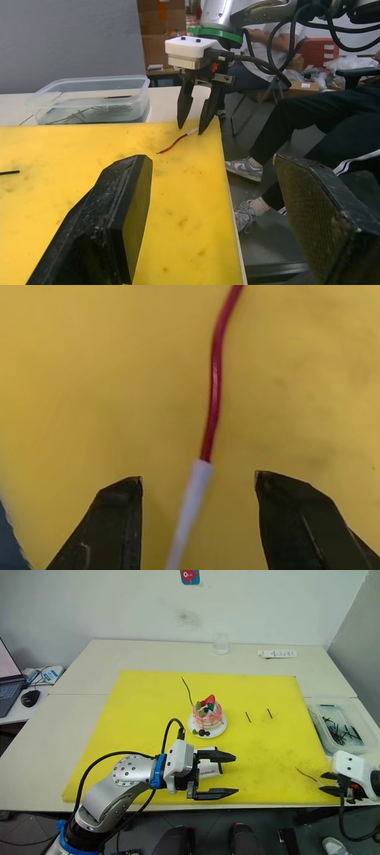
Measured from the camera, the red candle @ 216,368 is 0.114 m away.
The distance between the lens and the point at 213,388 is 0.113 m.
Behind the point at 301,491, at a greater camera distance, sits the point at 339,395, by 0.037 m.
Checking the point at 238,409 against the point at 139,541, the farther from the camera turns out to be the point at 238,409.
